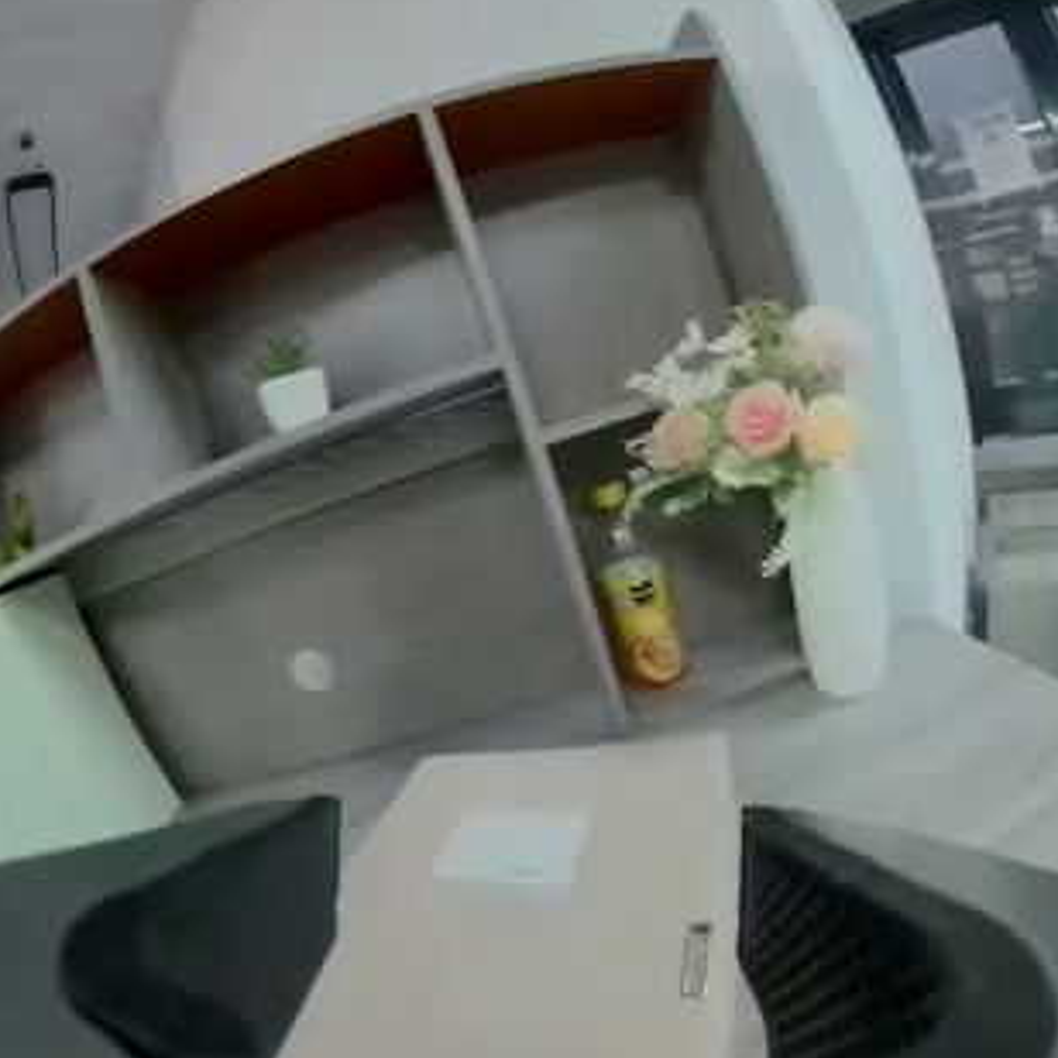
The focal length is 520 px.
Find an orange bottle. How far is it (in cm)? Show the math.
Position in the image: (637, 609)
Opposite edges: (607, 484), (658, 688)
Size in the image = sqrt((658 - 607)**2 + (688 - 484)**2) = 210 px
Physical size ~ 20.2 cm
Depth = focal length * physical size / size in the image = 520 * 20.2 / 210 = 50.0 cm
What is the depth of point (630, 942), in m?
0.20
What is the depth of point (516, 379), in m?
0.37
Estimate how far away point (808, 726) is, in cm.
37.4
